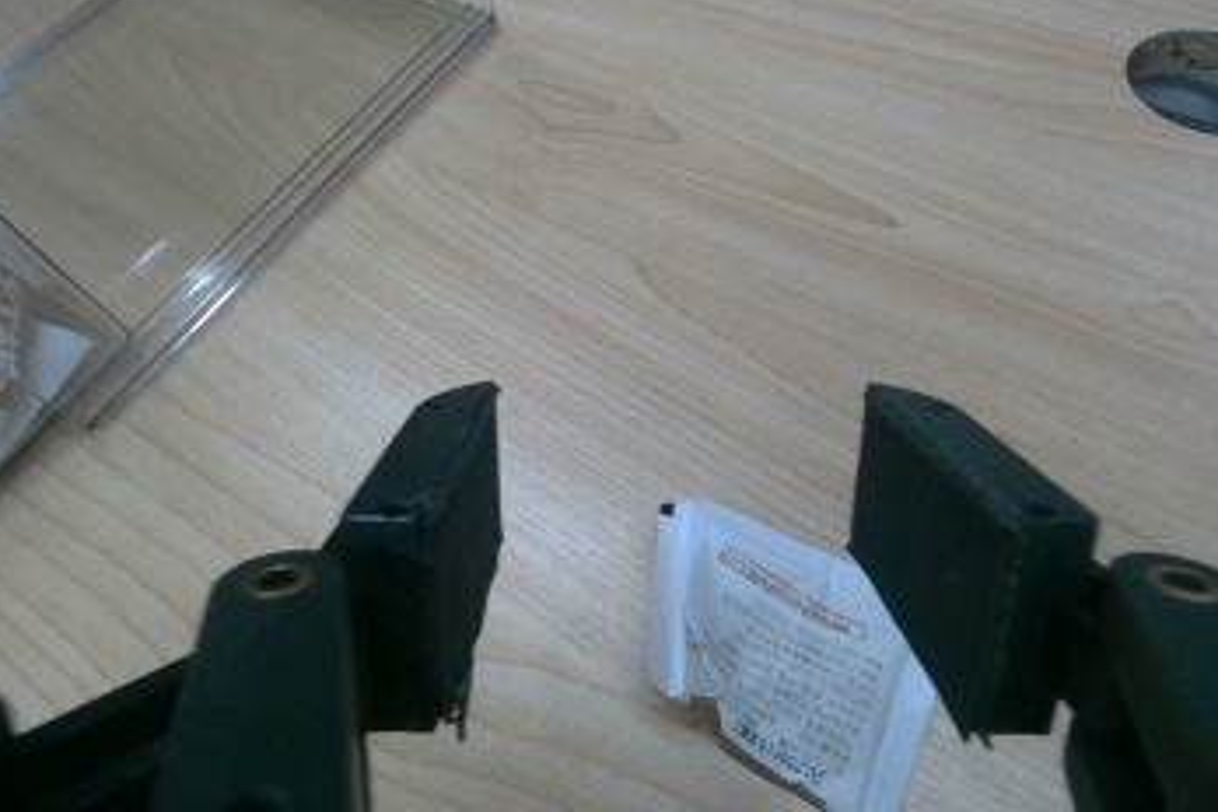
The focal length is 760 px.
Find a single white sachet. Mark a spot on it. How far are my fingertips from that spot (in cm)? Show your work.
Where the fingertips would meet: at (674, 435), depth ≈ 11.2 cm
Single white sachet: at (785, 645), depth ≈ 15.7 cm
Forward = object depth − fingertip depth = 15.7 − 11.2 = 4.5 cm
Right of the fingertips ≈ 2.6 cm
Down from the fingertips ≈ 4.6 cm
Distance = √(forward² + right² + down²) = √(4.5² + 2.6² + 4.6²) = 6.9 cm
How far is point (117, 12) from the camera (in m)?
0.292
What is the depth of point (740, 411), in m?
0.191
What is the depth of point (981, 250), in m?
0.211
